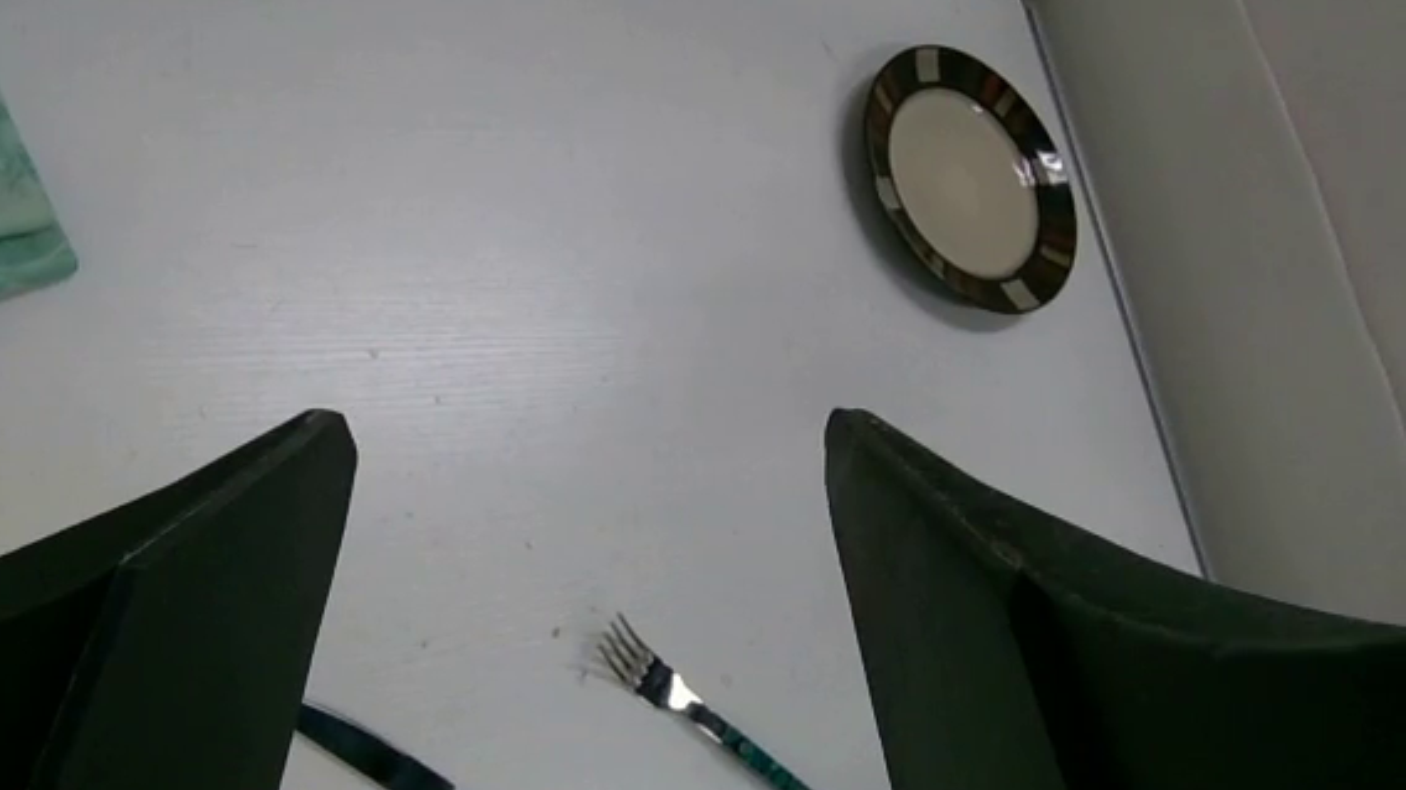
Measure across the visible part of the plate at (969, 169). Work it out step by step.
Actual size ≈ 22.0 cm
Opposite edges: (887, 66), (1056, 292)
Apparent size = √((1056 - 887)² + (292 - 66)²) = 282 px
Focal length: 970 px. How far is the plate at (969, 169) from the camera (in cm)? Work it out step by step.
Depth = focal length · actual size / apparent size = 970 · 22.0 / 282 = 75.7 cm
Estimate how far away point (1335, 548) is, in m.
0.750
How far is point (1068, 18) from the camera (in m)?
0.922
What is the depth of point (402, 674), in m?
0.463
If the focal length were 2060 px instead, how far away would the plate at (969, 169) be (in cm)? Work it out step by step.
Depth = focal length · actual size / apparent size = 2060 · 22.0 / 282 = 160.7 cm
